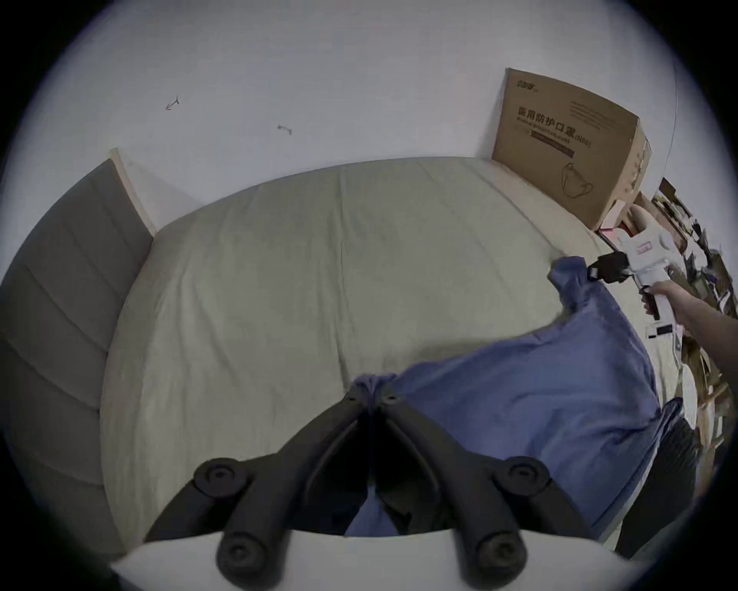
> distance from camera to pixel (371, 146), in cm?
66.0 cm
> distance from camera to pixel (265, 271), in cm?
35.4 cm
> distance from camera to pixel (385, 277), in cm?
33.5 cm
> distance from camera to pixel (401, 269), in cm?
34.5 cm
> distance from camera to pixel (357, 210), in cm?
46.1 cm
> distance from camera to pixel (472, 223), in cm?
43.0 cm
